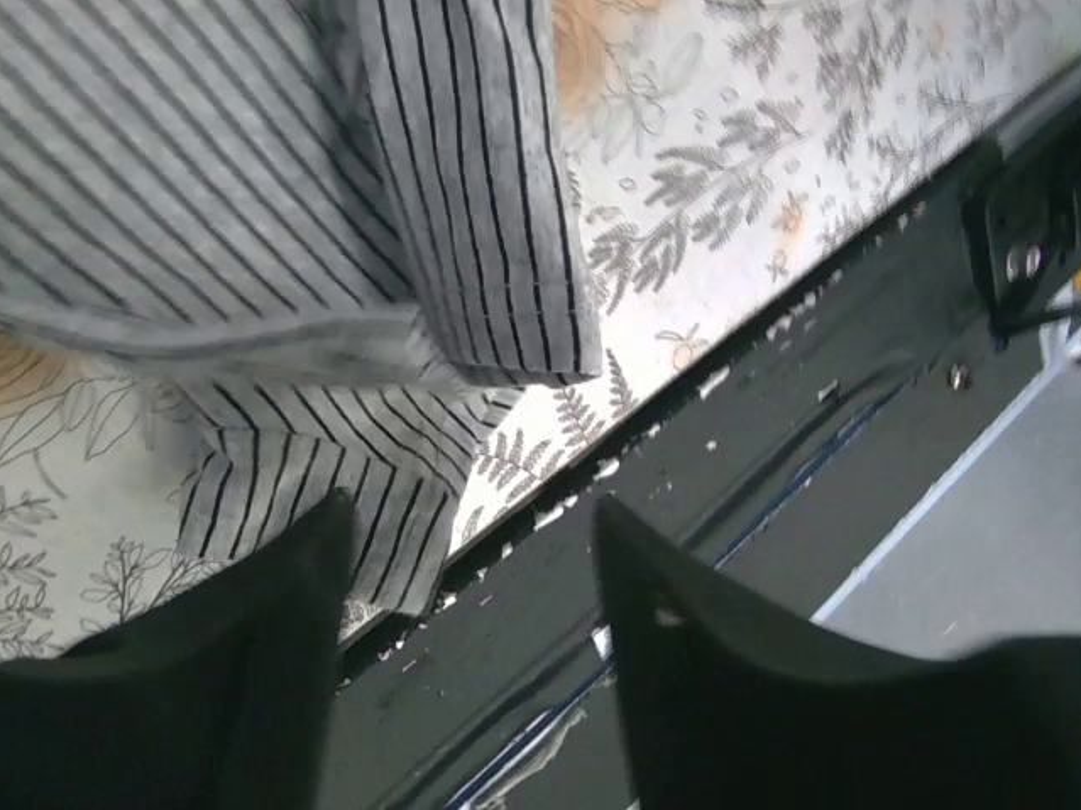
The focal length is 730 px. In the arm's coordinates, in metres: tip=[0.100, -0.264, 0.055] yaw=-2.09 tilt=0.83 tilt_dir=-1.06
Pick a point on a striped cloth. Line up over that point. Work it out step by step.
Striped cloth: pixel (227, 188)
Where the gripper would land: (401, 461)
Gap right in the picture ≈ -0.039 m
Gap up in the picture ≈ 0.063 m
Picture right, in the arm's axes = (cos(yaw), sin(yaw)) = (cos(-2.09), sin(-2.09)) = (-0.496, -0.868)
Picture up, in the arm's axes = (-sin(yaw), cos(yaw)) = (0.868, -0.496)
Move = gap right · picture right + gap up · picture up = -0.039 · (-0.496, -0.868) + 0.063 · (0.868, -0.496) = (0.074, 0.003) m
New position = tip + move = (0.100, -0.264) + (0.074, 0.003) = (0.174, -0.261) m
Distance to move = √(0.074² + 0.003²) = 0.074 m
Already lined up (within 0.02 m)? 0.074 ≥ 0.02, so no
